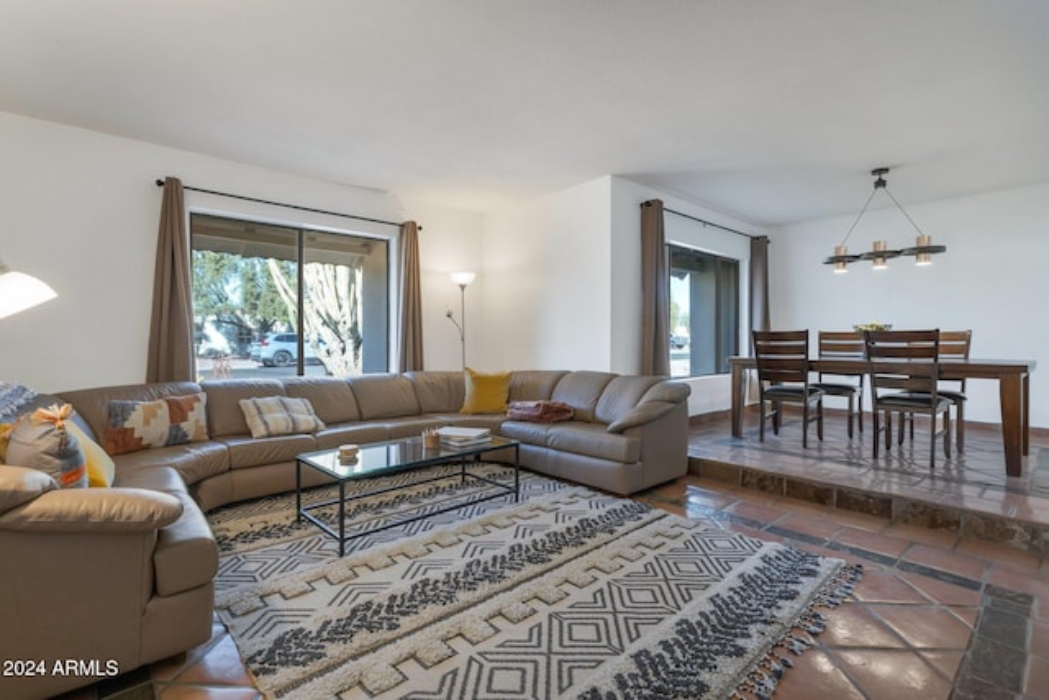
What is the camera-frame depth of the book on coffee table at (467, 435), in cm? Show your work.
Edge pixels: (439, 436), (491, 436)
Real size across the view ~ 34.8 cm
Apparent size = 491 - 439 = 52 px
Focal length ~ 500 px
Distance = focal length * real size / apparent size = 500 * 34.8 / 52 = 334.6 cm
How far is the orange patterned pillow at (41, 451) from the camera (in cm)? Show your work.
Edge pixels: (4, 459), (85, 460)
Real size across the view ~ 28.5 cm
Apparent size = sqrt((85 - 4)**2 + (460 - 459)**2) = 81 px
Distance = focal length * real size / apparent size = 500 * 28.5 / 81 = 175.9 cm
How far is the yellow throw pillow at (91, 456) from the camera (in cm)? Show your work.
Edge pixels: (72, 418), (98, 487)
Real size across the view ~ 31.7 cm
Apparent size = sqrt((98 - 72)**2 + (487 - 418)**2) = 74 px
Distance = focal length * real size / apparent size = 500 * 31.7 / 74 = 214.2 cm
